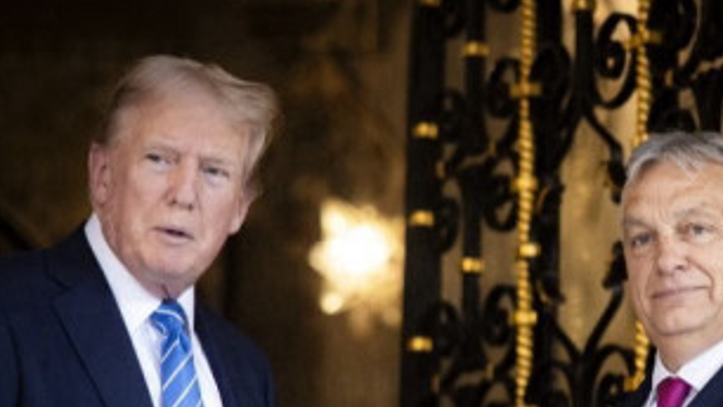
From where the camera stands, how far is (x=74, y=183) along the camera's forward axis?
7.56 metres

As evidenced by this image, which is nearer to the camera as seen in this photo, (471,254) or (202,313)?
(202,313)

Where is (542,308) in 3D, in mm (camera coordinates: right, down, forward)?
(506, 294, 4854)

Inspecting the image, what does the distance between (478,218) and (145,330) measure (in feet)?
9.15

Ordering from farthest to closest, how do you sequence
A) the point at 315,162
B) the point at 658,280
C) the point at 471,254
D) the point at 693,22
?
the point at 315,162, the point at 471,254, the point at 693,22, the point at 658,280

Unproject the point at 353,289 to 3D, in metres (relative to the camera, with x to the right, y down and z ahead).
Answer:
(-0.03, 0.34, 6.88)

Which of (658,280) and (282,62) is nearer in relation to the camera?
(658,280)

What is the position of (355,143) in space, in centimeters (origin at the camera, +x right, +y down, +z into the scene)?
(-2, -24, 699)

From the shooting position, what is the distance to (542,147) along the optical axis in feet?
16.3

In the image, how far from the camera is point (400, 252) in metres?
6.81

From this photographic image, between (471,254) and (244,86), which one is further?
(471,254)

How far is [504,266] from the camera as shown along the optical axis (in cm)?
541

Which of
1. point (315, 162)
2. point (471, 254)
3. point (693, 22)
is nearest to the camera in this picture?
point (693, 22)

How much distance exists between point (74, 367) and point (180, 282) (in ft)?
0.81

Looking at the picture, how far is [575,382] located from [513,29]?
4.54 ft

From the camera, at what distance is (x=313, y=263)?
22.8 feet

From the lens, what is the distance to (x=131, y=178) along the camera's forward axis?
2768 mm

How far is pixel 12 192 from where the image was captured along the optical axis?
7572 millimetres

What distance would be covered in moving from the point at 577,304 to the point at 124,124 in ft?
7.67

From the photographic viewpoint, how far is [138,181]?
2.77 metres

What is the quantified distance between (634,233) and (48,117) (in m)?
5.18

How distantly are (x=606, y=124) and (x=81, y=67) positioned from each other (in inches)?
132

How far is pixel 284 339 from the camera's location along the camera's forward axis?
22.9 ft
